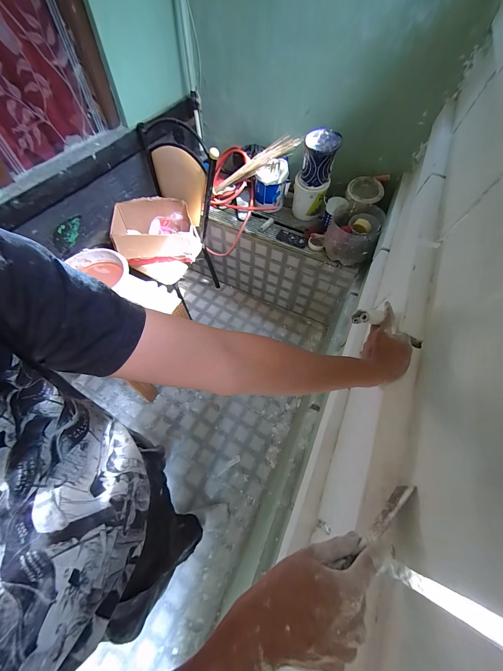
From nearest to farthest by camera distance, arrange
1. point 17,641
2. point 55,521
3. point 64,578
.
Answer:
point 17,641 < point 64,578 < point 55,521

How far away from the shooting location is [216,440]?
1354 millimetres

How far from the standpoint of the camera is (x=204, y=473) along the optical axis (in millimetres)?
1291

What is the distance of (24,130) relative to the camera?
79.7cm

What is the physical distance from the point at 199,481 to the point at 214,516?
0.586 ft

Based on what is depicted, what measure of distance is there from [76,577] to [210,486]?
1181 millimetres

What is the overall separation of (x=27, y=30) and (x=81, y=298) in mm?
1052

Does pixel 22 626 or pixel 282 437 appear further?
pixel 282 437

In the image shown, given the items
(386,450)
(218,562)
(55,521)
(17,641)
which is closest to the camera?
(17,641)

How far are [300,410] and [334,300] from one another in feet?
2.281

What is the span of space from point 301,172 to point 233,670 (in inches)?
59.91

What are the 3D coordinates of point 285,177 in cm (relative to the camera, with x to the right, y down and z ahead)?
(17.3, -80.5, 125.1)

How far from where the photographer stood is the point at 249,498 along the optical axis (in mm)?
1254

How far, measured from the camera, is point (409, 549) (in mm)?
285

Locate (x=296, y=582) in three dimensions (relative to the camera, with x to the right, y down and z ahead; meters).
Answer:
(0.043, 0.234, 0.233)

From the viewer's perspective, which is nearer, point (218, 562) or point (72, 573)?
point (72, 573)

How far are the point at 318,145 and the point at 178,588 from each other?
2.058 meters

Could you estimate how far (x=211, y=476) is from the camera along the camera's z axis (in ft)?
4.201

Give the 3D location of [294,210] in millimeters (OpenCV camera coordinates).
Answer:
(250, -726, 1420)

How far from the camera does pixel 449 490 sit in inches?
10.92

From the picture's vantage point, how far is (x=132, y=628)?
1.226 feet

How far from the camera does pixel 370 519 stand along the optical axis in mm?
316

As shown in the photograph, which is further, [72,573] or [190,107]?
[190,107]
